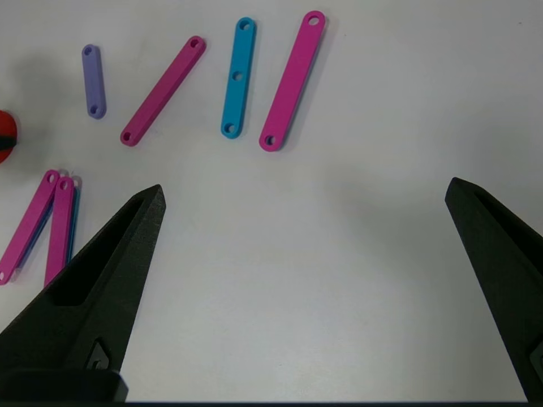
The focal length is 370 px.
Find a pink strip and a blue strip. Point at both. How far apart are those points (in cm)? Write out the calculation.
Pink strip: at (188, 57), depth ≈ 35.6 cm
Blue strip: at (243, 47), depth ≈ 34.1 cm
Gap in the image plane ≈ 5.5 cm
Depth gap = 35.6 - 34.1 = 1.5 cm
Straight-line distance = sqrt(gap in the image plane^2 + depth gap^2) = sqrt(5.5^2 + 1.5^2) = 5.7 cm
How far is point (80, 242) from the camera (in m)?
0.365
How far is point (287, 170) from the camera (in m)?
0.316
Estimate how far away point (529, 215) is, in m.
0.259
